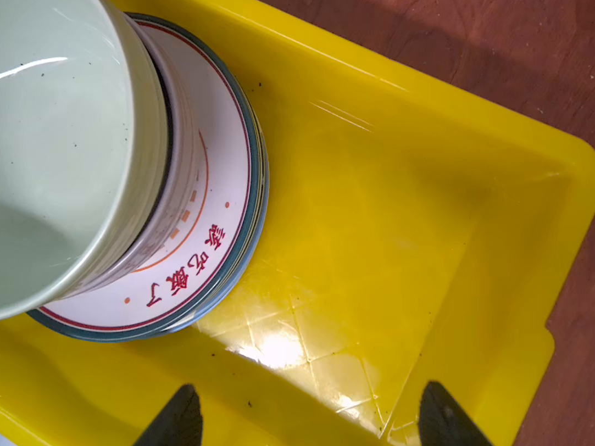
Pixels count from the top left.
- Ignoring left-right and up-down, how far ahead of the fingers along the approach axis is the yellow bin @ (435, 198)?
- 0.168 meters.
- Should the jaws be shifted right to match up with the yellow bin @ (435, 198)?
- Yes.
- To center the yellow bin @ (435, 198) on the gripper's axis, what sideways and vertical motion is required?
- 0.091 meters to the right and 0.032 meters down.
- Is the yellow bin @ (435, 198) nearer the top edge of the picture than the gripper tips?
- Yes.
